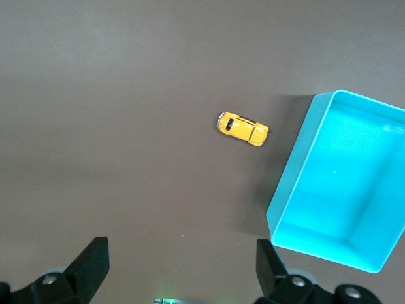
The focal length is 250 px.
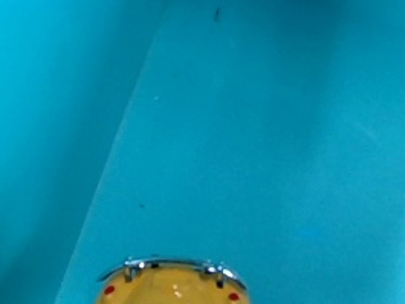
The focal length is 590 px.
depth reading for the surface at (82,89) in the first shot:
0.532 meters
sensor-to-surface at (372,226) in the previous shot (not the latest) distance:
0.547 meters
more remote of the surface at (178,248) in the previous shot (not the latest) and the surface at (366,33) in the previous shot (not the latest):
The surface at (178,248) in the previous shot (not the latest)
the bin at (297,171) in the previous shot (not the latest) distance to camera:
0.449 meters
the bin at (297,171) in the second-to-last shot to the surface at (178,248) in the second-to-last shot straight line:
0.352 meters
